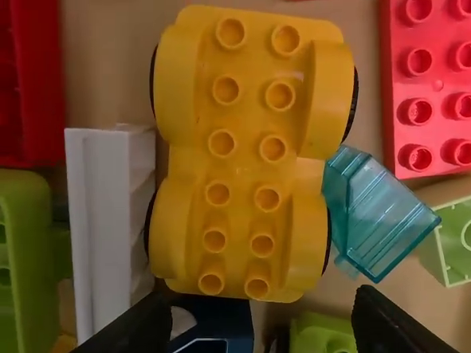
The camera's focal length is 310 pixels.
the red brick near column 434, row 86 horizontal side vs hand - Right.
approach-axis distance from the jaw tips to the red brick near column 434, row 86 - 4.4 centimeters.
